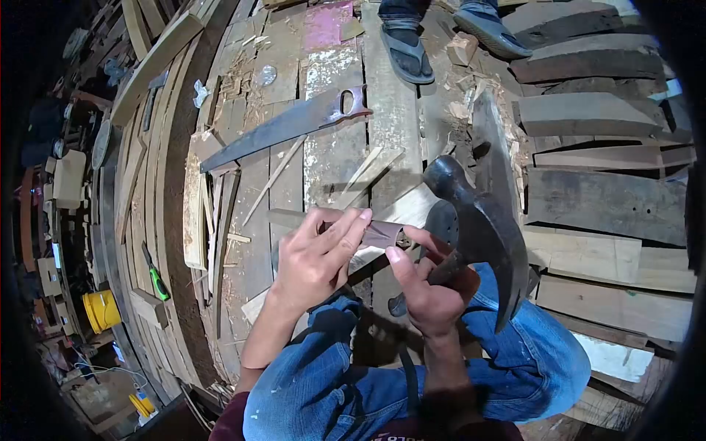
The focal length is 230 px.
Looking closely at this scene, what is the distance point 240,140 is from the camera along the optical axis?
1.946 ft

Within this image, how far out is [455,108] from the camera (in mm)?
533

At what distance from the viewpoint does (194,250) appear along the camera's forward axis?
0.60 meters

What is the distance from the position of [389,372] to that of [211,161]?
2.532 ft

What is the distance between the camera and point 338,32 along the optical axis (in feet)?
1.89

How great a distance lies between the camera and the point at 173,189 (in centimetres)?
57.7

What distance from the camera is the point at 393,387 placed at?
33.8 centimetres

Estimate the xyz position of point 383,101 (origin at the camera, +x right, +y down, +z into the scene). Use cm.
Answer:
(7.1, -32.9, 57.1)

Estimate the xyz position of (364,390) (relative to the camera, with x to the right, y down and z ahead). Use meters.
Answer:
(0.010, 0.273, 0.283)

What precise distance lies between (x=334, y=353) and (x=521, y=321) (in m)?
0.31

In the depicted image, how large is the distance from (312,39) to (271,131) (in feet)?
1.24

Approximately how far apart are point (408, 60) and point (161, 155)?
849mm

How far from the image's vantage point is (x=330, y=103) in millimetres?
560

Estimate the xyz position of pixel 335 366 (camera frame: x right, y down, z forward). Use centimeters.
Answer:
(-3.0, 19.7, 25.4)

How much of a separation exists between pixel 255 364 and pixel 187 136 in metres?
0.77

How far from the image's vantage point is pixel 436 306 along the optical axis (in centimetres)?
19.1

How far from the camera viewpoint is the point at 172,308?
54.3 centimetres
